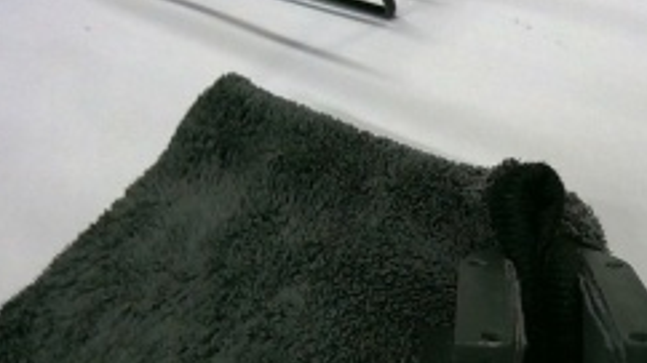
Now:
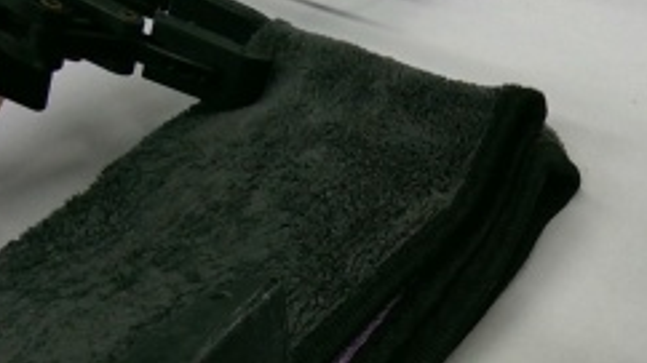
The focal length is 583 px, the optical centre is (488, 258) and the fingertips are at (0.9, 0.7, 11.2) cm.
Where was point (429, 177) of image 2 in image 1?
[458, 336]
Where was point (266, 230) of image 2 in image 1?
out of view
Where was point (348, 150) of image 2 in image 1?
[340, 287]
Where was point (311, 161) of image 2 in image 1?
[289, 306]
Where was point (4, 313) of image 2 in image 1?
out of view
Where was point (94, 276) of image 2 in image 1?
out of view
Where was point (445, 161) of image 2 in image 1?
[474, 303]
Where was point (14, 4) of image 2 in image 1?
out of view
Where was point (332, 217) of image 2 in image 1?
out of view
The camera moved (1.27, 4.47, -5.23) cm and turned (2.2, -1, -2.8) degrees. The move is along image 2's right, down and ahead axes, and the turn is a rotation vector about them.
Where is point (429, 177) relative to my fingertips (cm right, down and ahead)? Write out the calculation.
Match in image 1: (458, 336)
Lens distortion: small
Without the rotation = (458, 336) rotated by (-2.2, 1, 2.8) degrees = (464, 358)
Shift in y = 358 - 177 = 181 px
Pixels from centre = 358 - 258 = 100 px
Depth = (focal length × move down - pixels from centre × move ahead) / shift = (583 × 4.47 - 100 × (-5.23)) / 181 = (2606.01 - (-523)) / 181 = 3129.01 / 181 = 17.3 cm
Right of the camera = (x - centre x) × depth / focal length = (429 - 488) × 17.3 / 583 = -1.8 cm
Down from the camera = (y - centre y) × depth / focal length = (177 - 258) × 17.3 / 583 = -2.4 cm
Offset = (right, down, depth) - fingertips = (-1.8, -2.4, 17.3) - (0.9, 0.7, 11.2) = (-2.7, -3.1, 6.1) cm
Between the fingers? no
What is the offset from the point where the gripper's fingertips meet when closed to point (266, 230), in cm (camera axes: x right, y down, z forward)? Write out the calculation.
Match in image 1: out of view, so can't triangulate
Estimated depth ≈ 17.1 cm
Right of the camera = (x - centre x) × depth / focal length = (266 - 488) × 17.1 / 583 = -6.5 cm
Down from the camera = (y - centre y) × depth / focal length = (230 - 258) × 17.1 / 583 = -0.8 cm
Offset = (right, down, depth) - fingertips = (-6.5, -0.8, 17.1) - (0.9, 0.7, 11.2) = (-7.4, -1.5, 5.9) cm
Between the fingers? no
